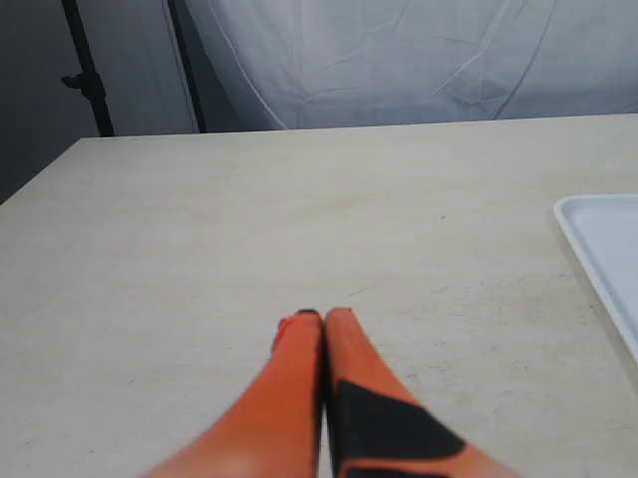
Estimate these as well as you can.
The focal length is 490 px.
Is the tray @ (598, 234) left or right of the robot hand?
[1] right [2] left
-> 1
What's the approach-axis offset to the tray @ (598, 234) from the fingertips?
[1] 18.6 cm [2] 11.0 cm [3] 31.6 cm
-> 3
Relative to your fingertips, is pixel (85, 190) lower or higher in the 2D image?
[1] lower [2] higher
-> 2
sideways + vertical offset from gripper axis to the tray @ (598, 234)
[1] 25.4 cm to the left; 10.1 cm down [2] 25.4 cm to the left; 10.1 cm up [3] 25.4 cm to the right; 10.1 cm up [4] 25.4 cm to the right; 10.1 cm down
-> 4
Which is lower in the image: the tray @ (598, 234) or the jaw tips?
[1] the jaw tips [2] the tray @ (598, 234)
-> 1
